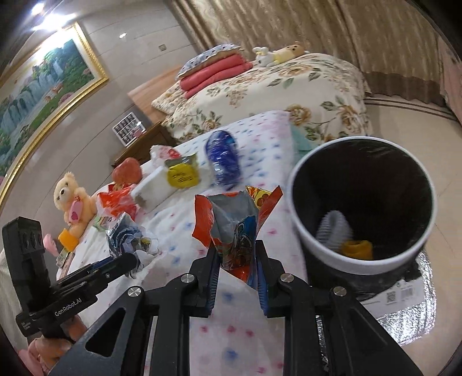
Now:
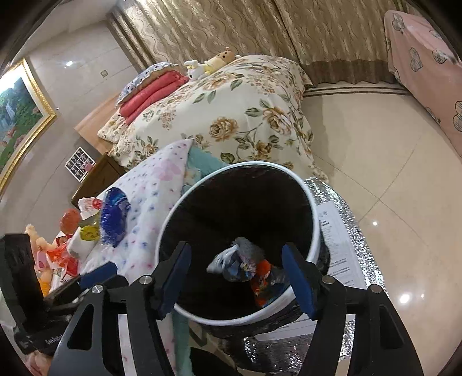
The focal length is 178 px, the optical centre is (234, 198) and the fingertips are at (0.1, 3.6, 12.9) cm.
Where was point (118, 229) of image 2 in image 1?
[237, 170]
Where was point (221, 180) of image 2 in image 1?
[342, 148]
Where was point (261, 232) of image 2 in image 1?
[350, 212]
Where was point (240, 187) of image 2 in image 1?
[355, 159]
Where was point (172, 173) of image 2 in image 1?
[284, 134]
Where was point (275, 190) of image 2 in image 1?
[387, 168]
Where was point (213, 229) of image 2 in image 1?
[320, 195]
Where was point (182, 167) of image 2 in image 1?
[289, 133]
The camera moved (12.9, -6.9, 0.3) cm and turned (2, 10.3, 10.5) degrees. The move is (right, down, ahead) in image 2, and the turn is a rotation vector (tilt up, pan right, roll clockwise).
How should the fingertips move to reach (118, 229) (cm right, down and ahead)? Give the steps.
Same point in image 1: (237, 170)
Lens distortion: too large to triangulate
Estimated depth ≈ 21.8 cm
Right of the camera ≈ -17.1 cm
Down from the camera ≈ 4.5 cm
From the fingertips = (right, down, depth) - fingertips = (-17.1, 4.5, 21.8) - (0.1, 3.6, 12.9) = (-17.2, 0.9, 8.9) cm
Between the fingers? no
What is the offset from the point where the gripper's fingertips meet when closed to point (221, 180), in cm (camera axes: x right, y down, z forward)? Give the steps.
Same point in image 1: (342, 148)
Lens distortion: too large to triangulate
Estimated depth ≈ 25.9 cm
Right of the camera = (x - centre x) * depth / focal length = (221 - 234) * 25.9 / 178 = -1.9 cm
Down from the camera = (y - centre y) * depth / focal length = (180 - 198) * 25.9 / 178 = -2.6 cm
From the fingertips = (right, down, depth) - fingertips = (-1.9, -2.6, 25.9) - (0.1, 3.6, 12.9) = (-2.0, -6.2, 13.0) cm
Between the fingers? no
